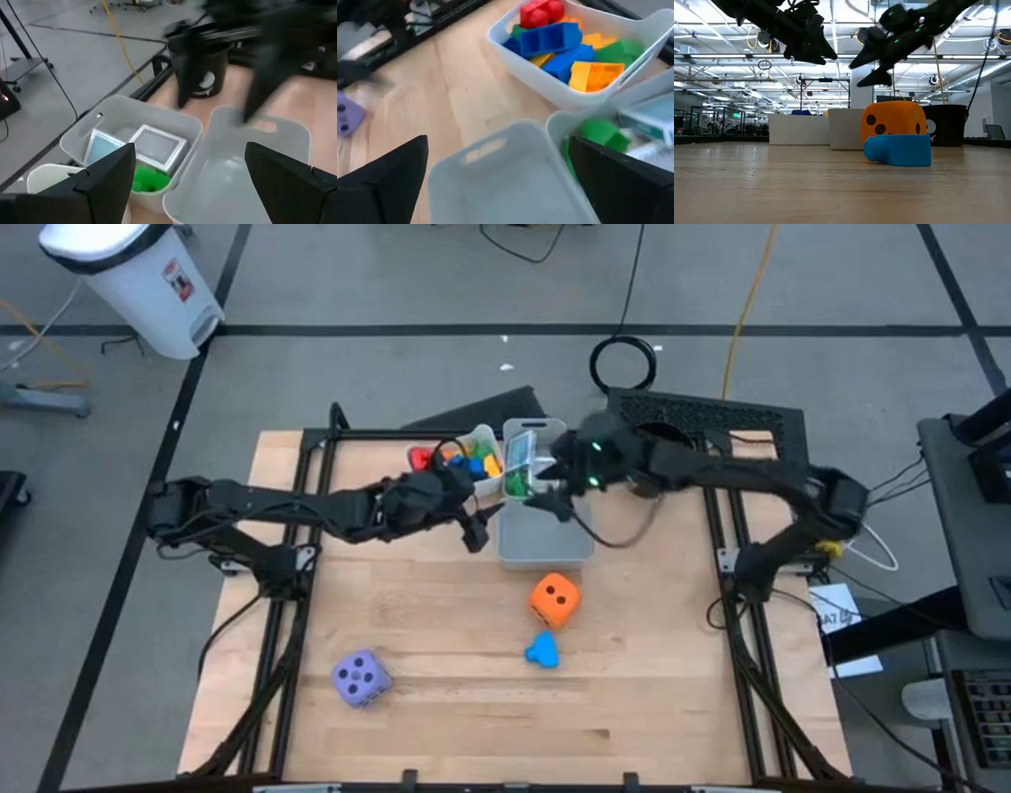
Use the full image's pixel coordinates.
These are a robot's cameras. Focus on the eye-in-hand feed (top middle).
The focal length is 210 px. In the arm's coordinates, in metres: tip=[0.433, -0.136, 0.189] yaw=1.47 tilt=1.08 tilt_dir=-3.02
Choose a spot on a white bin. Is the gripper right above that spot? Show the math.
White bin: at (576, 50)
Where the gripper would land: (548, 214)
Offset right in the image ≈ 0.076 m
Offset up in the image ≈ 0.153 m
Image right, in the arm's axes = (cos(yaw), sin(yaw)) = (cos(1.47), sin(1.47)) = (0.101, 0.995)
Image up, in the arm's axes = (-sin(yaw), cos(yaw)) = (-0.995, 0.101)
Move = offset right * image right + offset up * image up = 0.076 * (0.101, 0.995) + 0.153 * (-0.995, 0.101) = (-0.145, 0.091) m
New position = tip + move = (0.433, -0.136) + (-0.145, 0.091) = (0.288, -0.045) m
Distance to move = sqrt((-0.145)^2 + 0.091^2) = 0.171 m
Lined up (within 0.02 m)? 0.171 >= 0.02, so no
